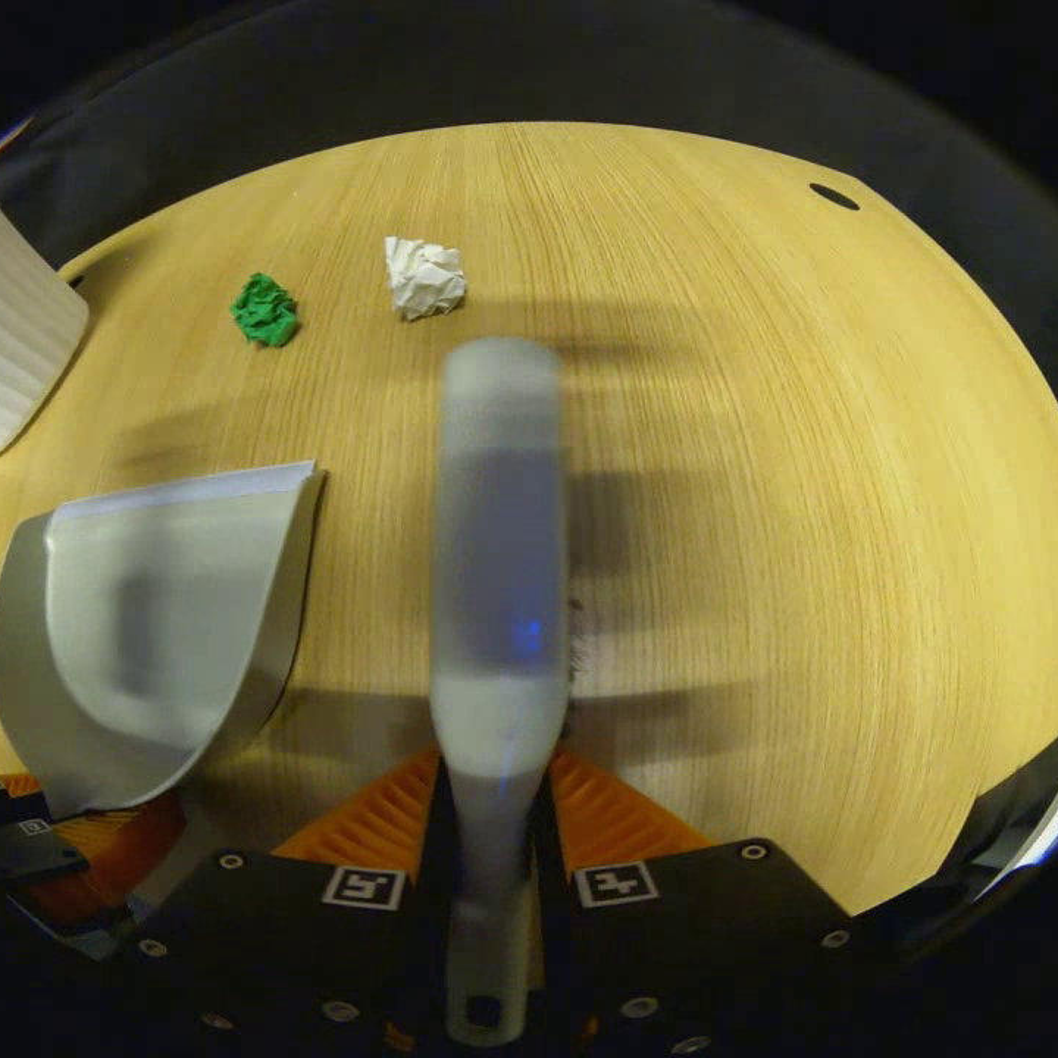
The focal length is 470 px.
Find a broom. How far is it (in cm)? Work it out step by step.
Position in the image: (498, 544)
Opposite edges: (431, 692), (569, 692)
Size in the image = 569 − 431 = 138 px
Actual size ≈ 3.5 cm
Distance = focal length × actual size ÷ size in the image = 470 × 3.5 ÷ 138 = 11.9 cm
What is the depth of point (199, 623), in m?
0.181
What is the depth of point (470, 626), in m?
0.113
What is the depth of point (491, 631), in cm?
11.2
